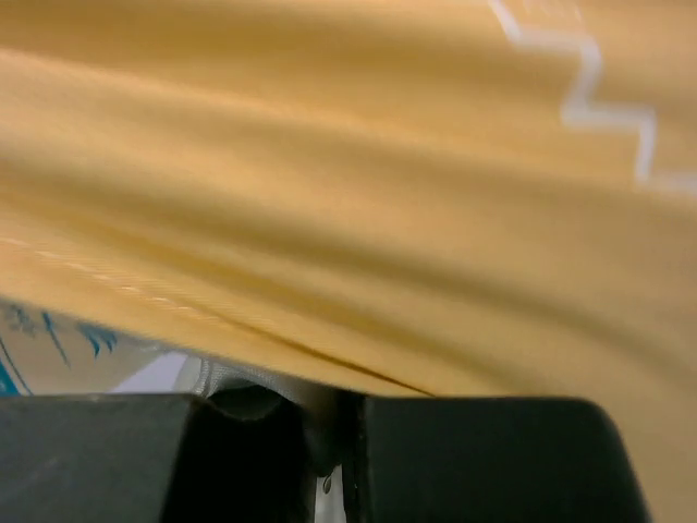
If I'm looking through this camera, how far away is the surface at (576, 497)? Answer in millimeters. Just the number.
29
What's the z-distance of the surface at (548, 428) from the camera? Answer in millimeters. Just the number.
33
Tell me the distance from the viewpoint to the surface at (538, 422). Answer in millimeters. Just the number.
33
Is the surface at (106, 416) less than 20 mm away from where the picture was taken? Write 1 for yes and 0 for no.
0
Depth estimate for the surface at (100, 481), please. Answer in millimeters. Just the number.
30
